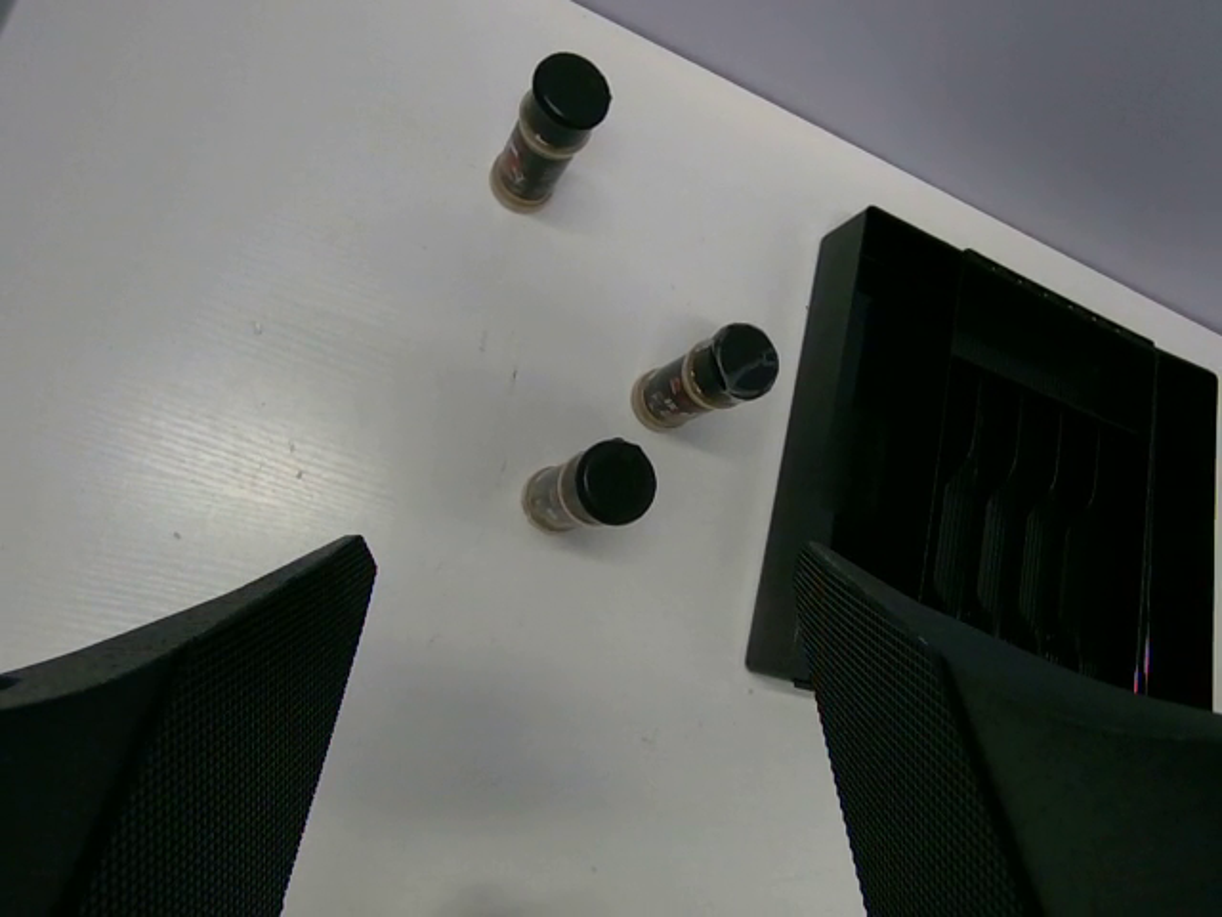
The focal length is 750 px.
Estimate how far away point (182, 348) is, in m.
0.380
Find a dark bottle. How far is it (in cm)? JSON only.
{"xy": [566, 104], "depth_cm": 36.3}
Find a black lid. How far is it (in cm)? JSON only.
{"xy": [617, 486], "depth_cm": 34.8}
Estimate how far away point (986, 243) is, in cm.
60.6
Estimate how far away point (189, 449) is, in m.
0.376
